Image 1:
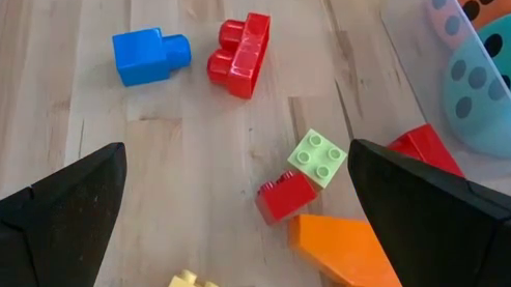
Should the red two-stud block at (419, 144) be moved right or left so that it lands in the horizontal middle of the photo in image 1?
Left
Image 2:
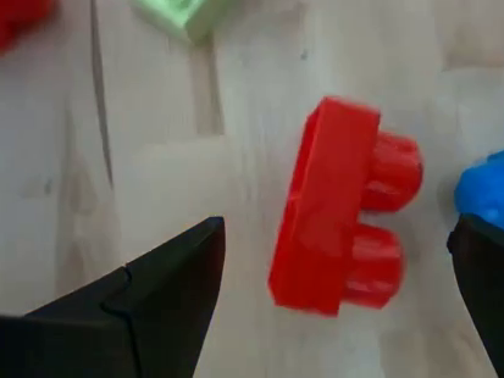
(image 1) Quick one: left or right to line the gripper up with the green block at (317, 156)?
Right
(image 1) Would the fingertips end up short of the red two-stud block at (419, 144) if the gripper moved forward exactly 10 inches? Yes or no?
No
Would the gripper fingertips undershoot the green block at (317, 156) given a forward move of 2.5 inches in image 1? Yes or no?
Yes
